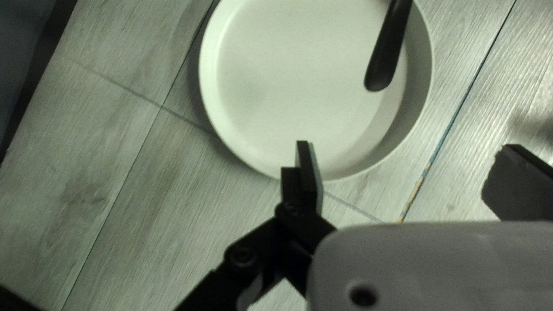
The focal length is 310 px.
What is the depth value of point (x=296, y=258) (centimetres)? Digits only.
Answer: 10.7
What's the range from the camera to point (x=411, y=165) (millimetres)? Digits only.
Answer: 348
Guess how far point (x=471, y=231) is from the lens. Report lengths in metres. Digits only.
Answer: 0.078
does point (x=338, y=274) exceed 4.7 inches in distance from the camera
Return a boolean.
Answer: false
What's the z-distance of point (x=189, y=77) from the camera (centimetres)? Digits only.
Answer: 36.8
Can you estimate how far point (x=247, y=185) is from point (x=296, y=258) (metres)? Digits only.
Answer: 0.261
